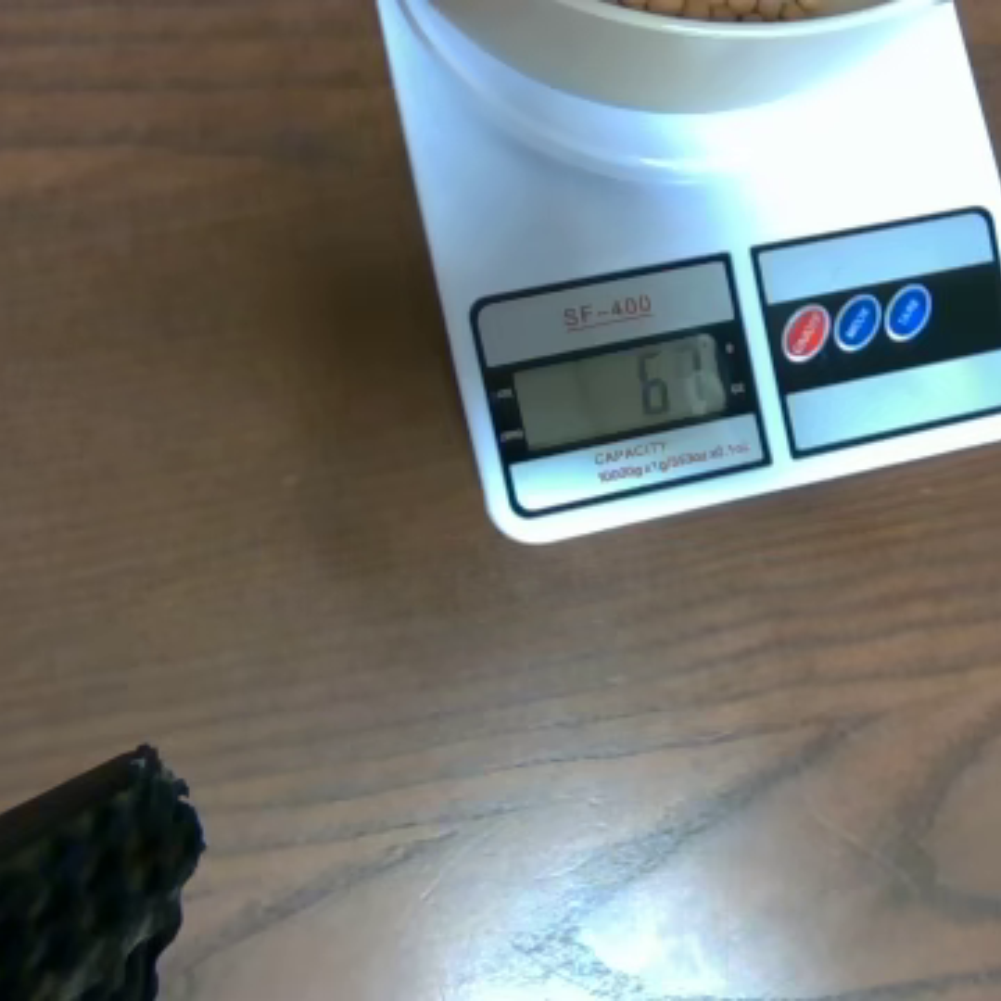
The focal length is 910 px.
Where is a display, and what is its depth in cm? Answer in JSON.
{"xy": [607, 393], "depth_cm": 22.5}
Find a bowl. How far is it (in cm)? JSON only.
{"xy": [646, 59], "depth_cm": 16.0}
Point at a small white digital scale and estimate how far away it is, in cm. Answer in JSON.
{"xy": [732, 293], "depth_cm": 23.0}
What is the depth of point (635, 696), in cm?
23.9
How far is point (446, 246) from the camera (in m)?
0.220
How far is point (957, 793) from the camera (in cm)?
24.6
